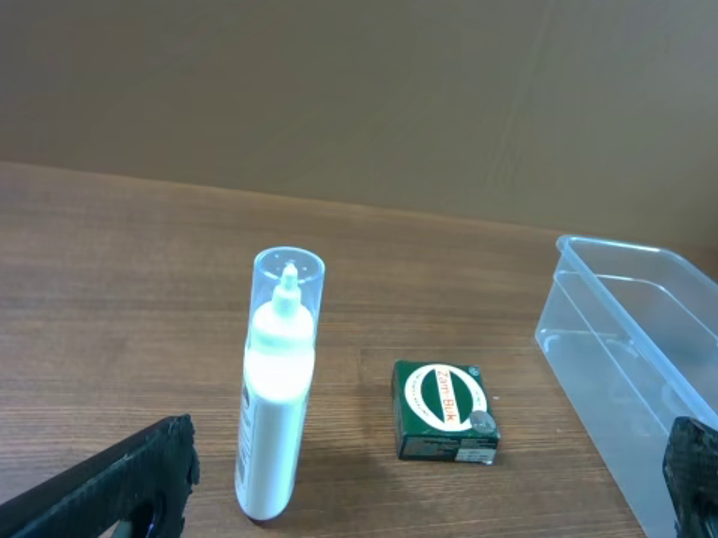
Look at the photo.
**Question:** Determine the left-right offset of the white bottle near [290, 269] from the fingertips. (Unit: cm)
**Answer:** 6 to the left

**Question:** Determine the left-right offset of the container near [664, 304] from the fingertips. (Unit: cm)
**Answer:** 21 to the right

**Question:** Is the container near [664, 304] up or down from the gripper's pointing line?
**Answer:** down

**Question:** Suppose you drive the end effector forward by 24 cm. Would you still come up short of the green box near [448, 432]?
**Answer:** no

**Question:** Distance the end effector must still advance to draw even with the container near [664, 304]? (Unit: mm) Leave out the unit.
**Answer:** 317

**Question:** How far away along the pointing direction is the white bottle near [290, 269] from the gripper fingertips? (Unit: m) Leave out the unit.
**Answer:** 0.11

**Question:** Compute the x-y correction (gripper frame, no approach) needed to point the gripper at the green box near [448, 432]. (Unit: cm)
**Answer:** 1 to the right, 15 down

